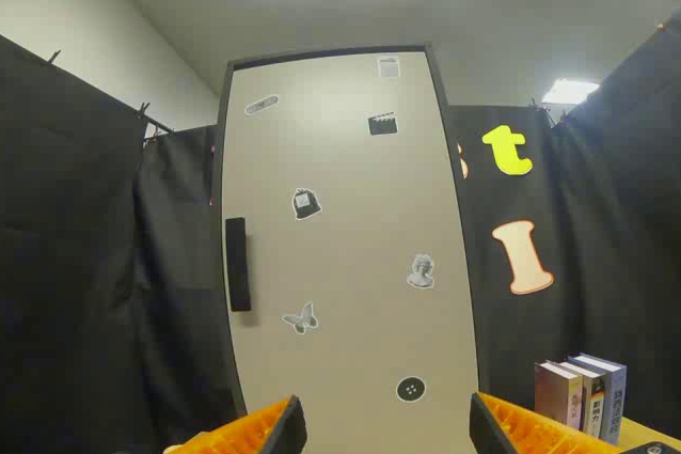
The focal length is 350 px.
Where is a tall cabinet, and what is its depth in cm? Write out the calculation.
Position in the image: (349, 272)
Edges: (223, 278), (466, 252)
Size in the image = √((466 − 223)² + (278 − 252)²) = 244 px
True size ≈ 32.4 cm
Distance from the camera = focal length × true size ÷ size in the image = 350 × 32.4 ÷ 244 = 46.5 cm
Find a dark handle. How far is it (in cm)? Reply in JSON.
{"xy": [238, 265], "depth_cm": 42.8}
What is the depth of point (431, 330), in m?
0.440
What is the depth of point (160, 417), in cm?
95.1
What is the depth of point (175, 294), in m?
1.067
